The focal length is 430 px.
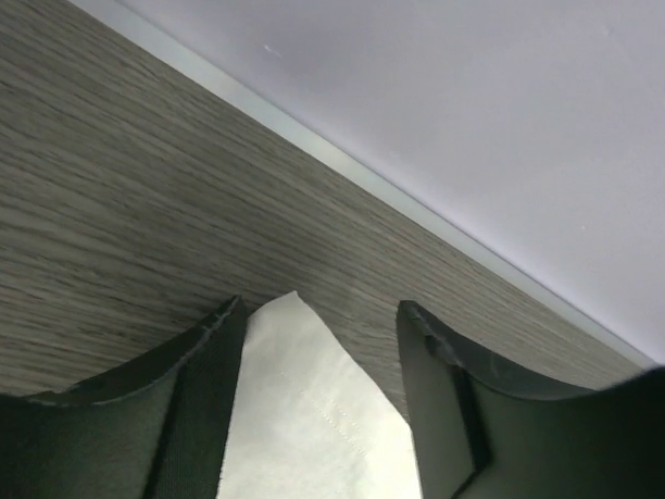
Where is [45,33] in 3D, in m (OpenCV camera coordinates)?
(-0.082, -0.062, 0.122)

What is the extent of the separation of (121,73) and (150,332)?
82 millimetres

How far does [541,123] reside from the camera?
153mm

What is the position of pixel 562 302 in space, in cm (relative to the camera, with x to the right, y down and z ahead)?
(15.2, 3.5, 27.9)

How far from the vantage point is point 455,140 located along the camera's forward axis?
169mm

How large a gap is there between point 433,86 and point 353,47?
3.0cm

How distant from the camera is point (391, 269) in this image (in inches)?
7.64

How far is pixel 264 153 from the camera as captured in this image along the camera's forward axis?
0.16 meters

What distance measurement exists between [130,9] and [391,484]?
0.704 ft

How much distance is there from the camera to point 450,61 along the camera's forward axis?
0.446 feet

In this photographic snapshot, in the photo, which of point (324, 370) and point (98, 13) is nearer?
point (98, 13)

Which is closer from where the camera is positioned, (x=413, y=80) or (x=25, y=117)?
(x=25, y=117)

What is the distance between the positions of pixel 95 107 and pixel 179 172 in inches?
1.20

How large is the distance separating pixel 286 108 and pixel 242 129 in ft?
0.08

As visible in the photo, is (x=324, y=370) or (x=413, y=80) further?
(x=324, y=370)

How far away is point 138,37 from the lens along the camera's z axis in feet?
0.46

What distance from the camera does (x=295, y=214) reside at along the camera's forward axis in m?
0.17

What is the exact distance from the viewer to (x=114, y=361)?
0.13 metres

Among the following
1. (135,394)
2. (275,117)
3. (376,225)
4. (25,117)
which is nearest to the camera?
(135,394)

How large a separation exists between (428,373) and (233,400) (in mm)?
59

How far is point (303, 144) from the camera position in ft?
0.58

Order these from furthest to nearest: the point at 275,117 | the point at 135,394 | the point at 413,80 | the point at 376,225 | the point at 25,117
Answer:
the point at 376,225 → the point at 275,117 → the point at 413,80 → the point at 25,117 → the point at 135,394

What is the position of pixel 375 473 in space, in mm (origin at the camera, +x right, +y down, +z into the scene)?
(19, 100, 188)
